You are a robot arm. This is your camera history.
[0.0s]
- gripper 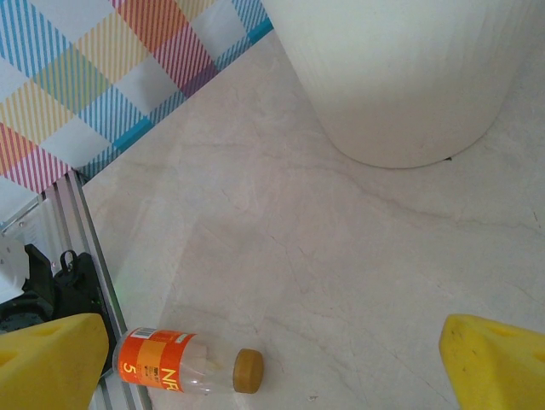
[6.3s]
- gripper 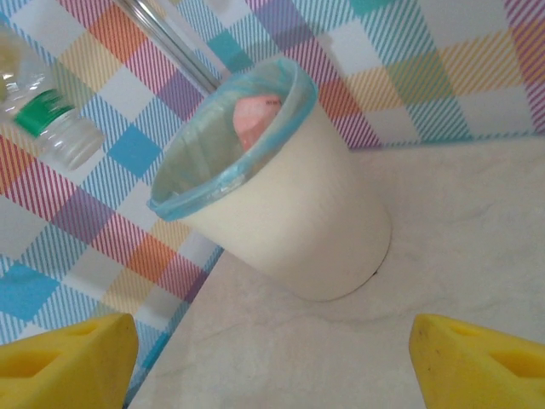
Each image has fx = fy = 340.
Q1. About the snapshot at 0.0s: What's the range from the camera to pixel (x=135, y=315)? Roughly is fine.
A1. around 45 centimetres

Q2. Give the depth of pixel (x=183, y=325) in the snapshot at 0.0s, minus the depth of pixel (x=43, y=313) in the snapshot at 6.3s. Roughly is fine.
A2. -23 centimetres

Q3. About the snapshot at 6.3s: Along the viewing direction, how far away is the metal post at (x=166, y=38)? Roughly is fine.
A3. around 74 centimetres

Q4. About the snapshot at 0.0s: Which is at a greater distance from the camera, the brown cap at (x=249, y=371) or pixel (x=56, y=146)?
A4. pixel (x=56, y=146)

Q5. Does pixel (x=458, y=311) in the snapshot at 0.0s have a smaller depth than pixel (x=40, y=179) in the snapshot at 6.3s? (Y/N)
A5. Y

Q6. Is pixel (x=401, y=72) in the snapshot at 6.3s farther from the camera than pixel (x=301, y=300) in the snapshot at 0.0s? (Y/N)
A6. Y

